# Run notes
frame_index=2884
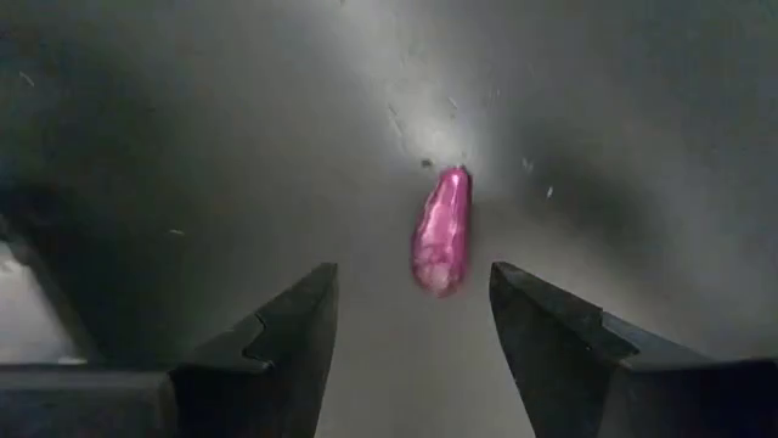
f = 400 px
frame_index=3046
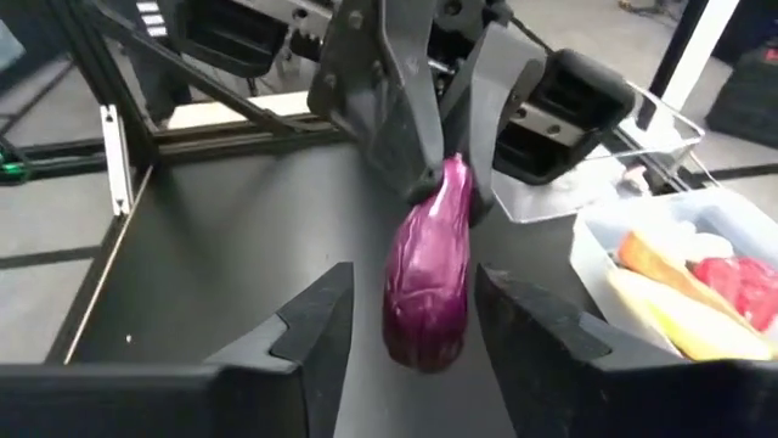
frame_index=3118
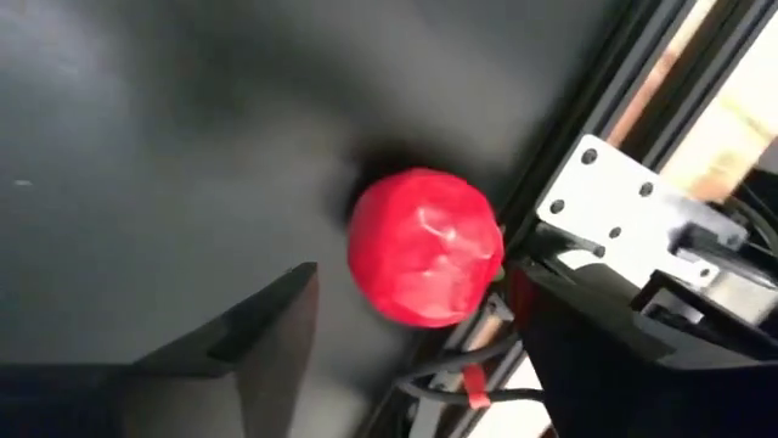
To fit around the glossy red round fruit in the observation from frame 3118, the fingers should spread 2.7 in.
